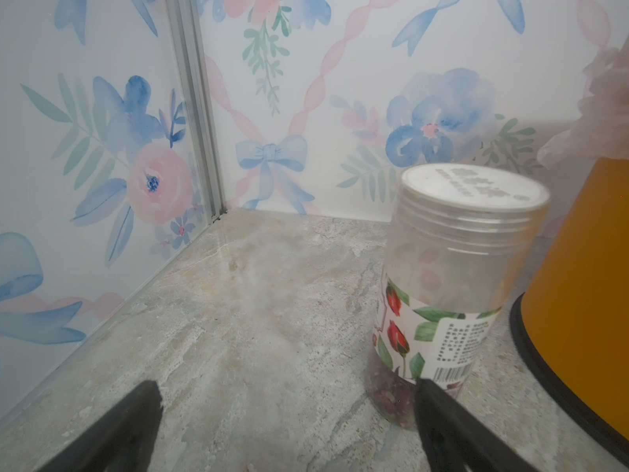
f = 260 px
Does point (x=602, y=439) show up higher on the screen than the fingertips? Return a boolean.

False.

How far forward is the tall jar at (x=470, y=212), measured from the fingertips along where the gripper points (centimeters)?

4.2 cm or so.

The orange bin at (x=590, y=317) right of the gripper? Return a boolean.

True

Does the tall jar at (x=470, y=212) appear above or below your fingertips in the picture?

In the picture, the tall jar at (x=470, y=212) is above the fingertips.

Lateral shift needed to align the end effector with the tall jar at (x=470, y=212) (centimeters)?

Just about 7.7 cm right.

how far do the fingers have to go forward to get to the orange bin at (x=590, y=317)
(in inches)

3.1 in ahead.

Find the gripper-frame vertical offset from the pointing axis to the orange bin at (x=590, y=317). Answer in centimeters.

You'd move 4.0 cm down.

